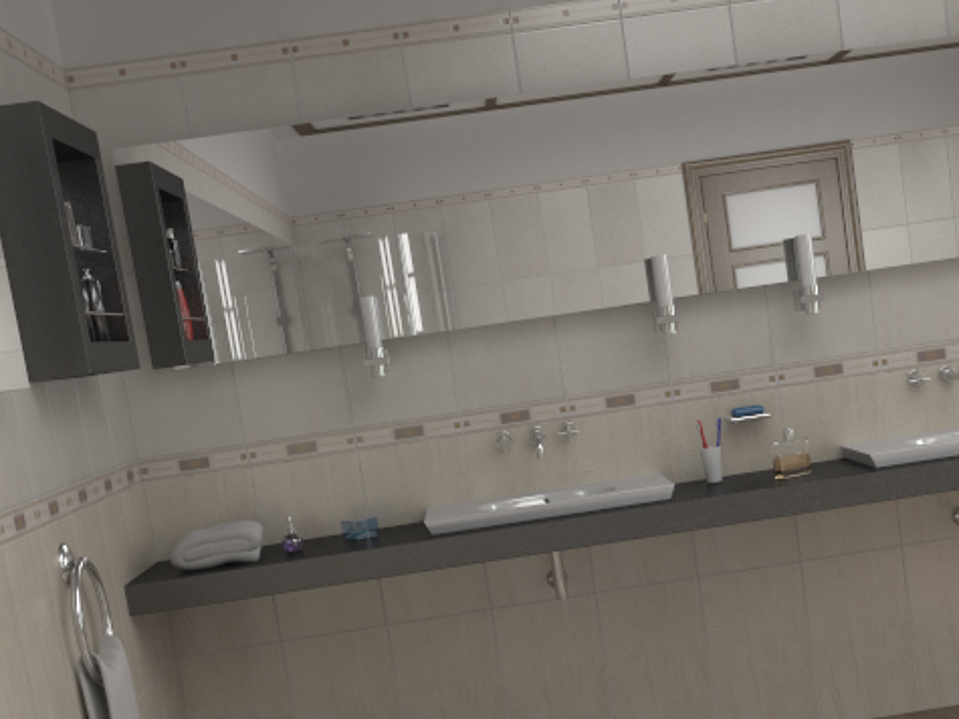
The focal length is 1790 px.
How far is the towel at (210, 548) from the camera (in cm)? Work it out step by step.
Edge pixels: (171, 553), (262, 539)
Actual size: about 24.9 cm
Apparent size = sqrt((262 - 171)^2 + (553 - 539)^2) = 92 px
Depth = focal length * actual size / apparent size = 1790 * 24.9 / 92 = 484.5 cm
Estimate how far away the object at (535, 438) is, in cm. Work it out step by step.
Edge pixels: (494, 441), (579, 433)
Actual size: about 23.7 cm
Apparent size = sqrt((579 - 494)^2 + (441 - 433)^2) = 85 px
Depth = focal length * actual size / apparent size = 1790 * 23.7 / 85 = 499.1 cm
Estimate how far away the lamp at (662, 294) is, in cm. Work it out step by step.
Edge pixels: (655, 255), (667, 334)
Actual size: about 21.8 cm
Apparent size = sqrt((667 - 655)^2 + (334 - 255)^2) = 80 px
Depth = focal length * actual size / apparent size = 1790 * 21.8 / 80 = 487.8 cm
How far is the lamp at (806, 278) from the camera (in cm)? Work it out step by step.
Edge pixels: (802, 233), (809, 313)
Actual size: about 22.3 cm
Apparent size = sqrt((809 - 802)^2 + (313 - 233)^2) = 80 px
Depth = focal length * actual size / apparent size = 1790 * 22.3 / 80 = 499.0 cm
